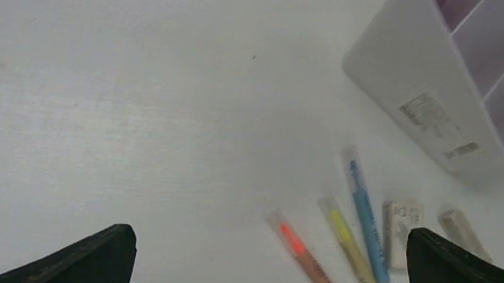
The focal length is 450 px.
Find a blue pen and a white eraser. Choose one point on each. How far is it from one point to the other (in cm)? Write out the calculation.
Blue pen: at (354, 176), depth ≈ 37.1 cm
White eraser: at (403, 214), depth ≈ 36.0 cm
Difference across the image ≈ 4.8 cm
Depth difference = 37.1 − 36.0 = 1.1 cm
Straight-line distance = √(difference across the image² + depth difference²) = √(4.8² + 1.1²) = 4.9 cm
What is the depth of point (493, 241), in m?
0.393
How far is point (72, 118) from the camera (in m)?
0.326
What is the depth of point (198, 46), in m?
0.363
